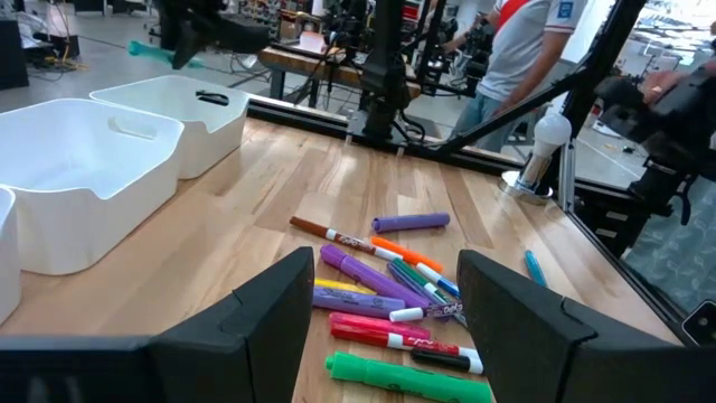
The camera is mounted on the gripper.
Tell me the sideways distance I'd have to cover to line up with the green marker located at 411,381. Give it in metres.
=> I'd say 0.025 metres to the right.
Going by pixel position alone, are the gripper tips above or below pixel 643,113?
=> The gripper tips appear below pixel 643,113 in the camera image.
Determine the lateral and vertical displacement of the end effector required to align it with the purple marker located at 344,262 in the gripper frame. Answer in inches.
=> You'd move 1.1 inches to the left and 4.8 inches down.
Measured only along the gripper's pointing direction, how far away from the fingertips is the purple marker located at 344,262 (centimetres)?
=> Approximately 22.6 centimetres.
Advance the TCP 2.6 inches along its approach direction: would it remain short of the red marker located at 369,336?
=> yes
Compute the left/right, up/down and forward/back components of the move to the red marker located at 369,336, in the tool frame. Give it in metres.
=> The hand-frame displacement from the fingertips to the red marker located at 369,336 is 0.003 metres to the left, 0.142 metres down and 0.139 metres forward.
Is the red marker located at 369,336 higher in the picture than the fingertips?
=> No.
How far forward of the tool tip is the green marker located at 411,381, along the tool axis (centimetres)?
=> About 10.1 centimetres along the axis.
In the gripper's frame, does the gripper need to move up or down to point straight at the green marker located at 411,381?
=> For pointing at the green marker located at 411,381, the required vertical shift in the tool frame is down.
